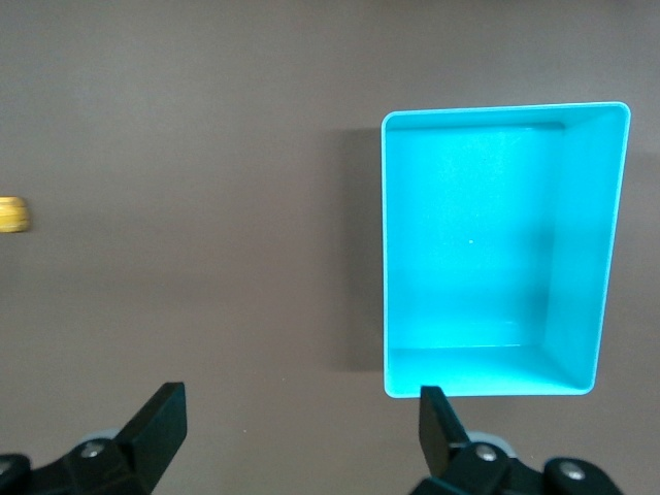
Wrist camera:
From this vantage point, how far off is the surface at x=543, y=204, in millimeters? Looks like 501 millimeters.
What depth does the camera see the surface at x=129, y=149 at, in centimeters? The depth is 50.9 centimeters.
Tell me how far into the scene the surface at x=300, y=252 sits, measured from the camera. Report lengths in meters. Roughly 0.533 meters from the viewpoint.
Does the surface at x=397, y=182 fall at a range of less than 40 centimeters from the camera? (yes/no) no
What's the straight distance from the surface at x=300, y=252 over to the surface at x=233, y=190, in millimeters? ~118 millimeters
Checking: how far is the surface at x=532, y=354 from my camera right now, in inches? Looks like 20.9 inches.
